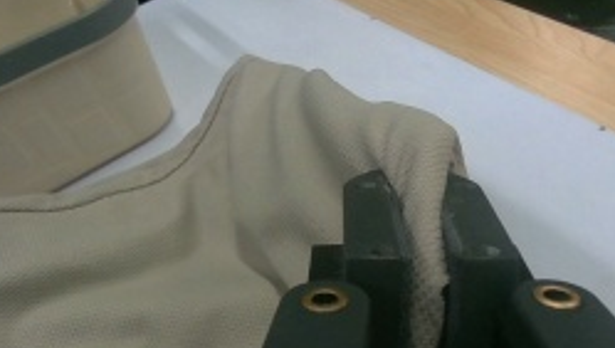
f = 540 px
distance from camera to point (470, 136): 30.3 cm
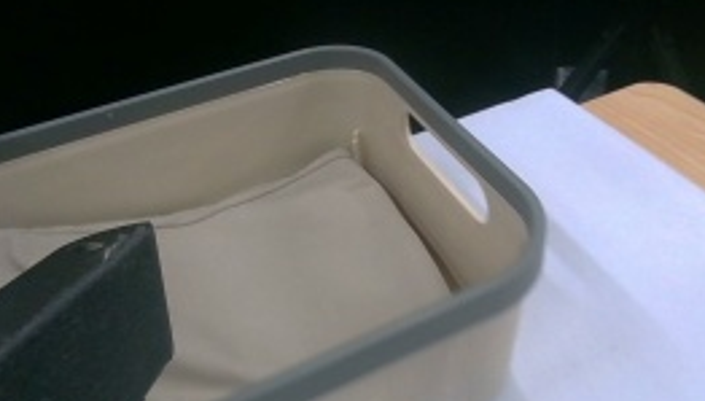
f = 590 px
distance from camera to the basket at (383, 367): 17.4 cm
